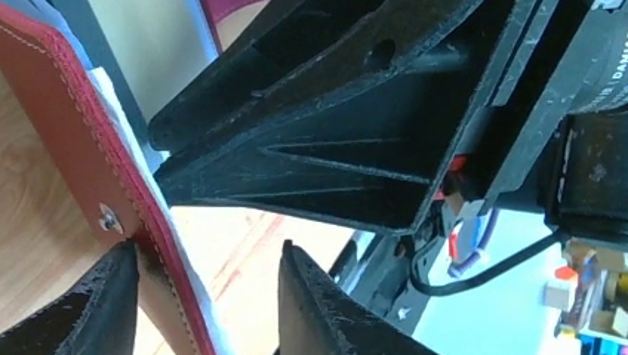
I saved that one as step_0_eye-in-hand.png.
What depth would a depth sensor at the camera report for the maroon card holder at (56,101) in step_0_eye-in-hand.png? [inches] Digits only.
5.6
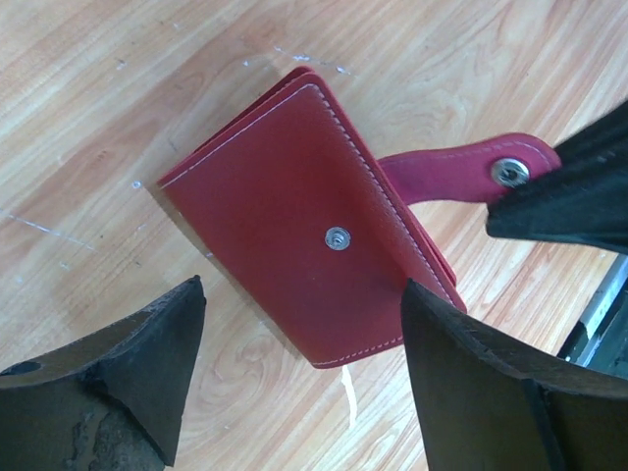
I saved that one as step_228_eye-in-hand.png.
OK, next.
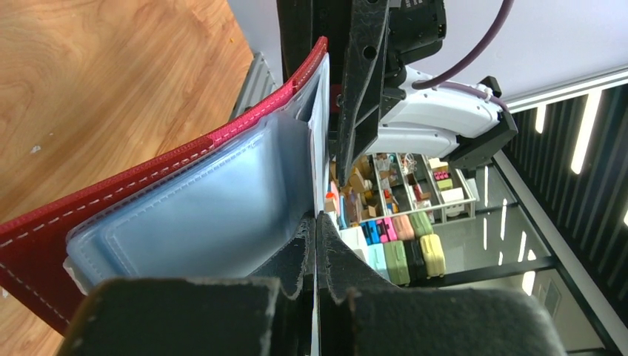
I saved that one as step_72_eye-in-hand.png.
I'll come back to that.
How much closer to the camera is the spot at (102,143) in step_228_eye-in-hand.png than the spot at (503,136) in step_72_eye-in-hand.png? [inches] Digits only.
11.5
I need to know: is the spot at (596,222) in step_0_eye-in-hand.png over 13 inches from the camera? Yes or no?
Yes.
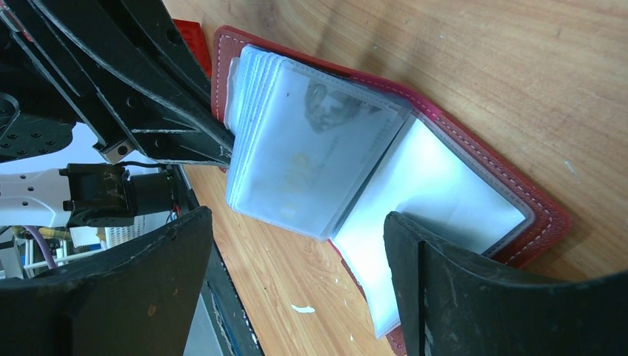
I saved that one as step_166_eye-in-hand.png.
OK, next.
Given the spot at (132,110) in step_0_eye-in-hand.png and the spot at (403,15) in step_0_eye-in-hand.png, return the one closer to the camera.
spot at (403,15) in step_0_eye-in-hand.png
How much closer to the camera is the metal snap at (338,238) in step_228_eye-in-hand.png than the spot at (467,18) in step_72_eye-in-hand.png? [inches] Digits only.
19.0
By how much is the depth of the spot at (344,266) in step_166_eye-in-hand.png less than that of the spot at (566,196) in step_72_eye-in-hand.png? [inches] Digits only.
144.5
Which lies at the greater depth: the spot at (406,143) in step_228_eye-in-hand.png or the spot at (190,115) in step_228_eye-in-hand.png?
spot at (406,143) in step_228_eye-in-hand.png
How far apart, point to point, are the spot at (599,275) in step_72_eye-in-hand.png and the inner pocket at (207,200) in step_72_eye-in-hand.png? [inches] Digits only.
191.5
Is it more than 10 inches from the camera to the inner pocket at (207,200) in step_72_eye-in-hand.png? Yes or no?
No.
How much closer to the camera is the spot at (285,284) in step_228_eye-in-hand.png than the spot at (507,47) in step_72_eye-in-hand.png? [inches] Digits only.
20.0
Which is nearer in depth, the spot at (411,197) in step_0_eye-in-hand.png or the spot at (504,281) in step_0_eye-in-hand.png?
spot at (411,197) in step_0_eye-in-hand.png
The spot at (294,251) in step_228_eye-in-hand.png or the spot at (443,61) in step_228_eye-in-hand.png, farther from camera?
spot at (443,61) in step_228_eye-in-hand.png
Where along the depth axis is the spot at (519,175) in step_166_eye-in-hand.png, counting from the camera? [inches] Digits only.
4.2
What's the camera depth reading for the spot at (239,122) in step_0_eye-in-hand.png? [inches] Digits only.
6.8
